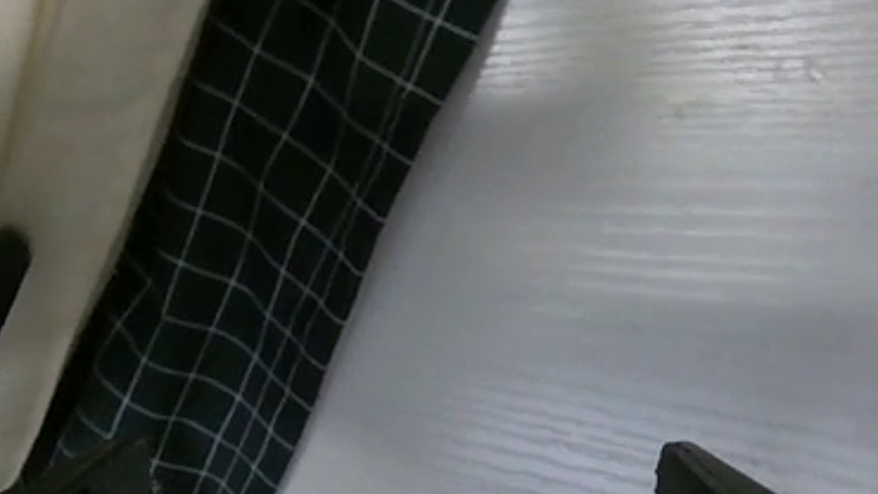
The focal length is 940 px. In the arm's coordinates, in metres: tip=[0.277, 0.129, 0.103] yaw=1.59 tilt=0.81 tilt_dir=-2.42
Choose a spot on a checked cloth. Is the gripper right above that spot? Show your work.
Checked cloth: pixel (297, 179)
Going straight down, the gripper lands at: (647, 329)
Gap right in the image ≈ -0.093 m
Gap up in the image ≈ 0.031 m
Image right, in the arm's axes = (cos(yaw), sin(yaw)) = (cos(1.59), sin(1.59)) = (-0.019, 1.000)
Image up, in the arm's axes = (-sin(yaw), cos(yaw)) = (-1.000, -0.019)
Move = gap right · image right + gap up · image up = -0.093 · (-0.019, 1.000) + 0.031 · (-1.000, -0.019) = (-0.029, -0.094) m
New position = tip + move = (0.277, 0.129) + (-0.029, -0.094) = (0.248, 0.035) m
Length of the move = √((-0.029)² + (-0.094)²) = 0.098 m
Lined up (within 0.02 m)? 0.098 ≥ 0.02, so no
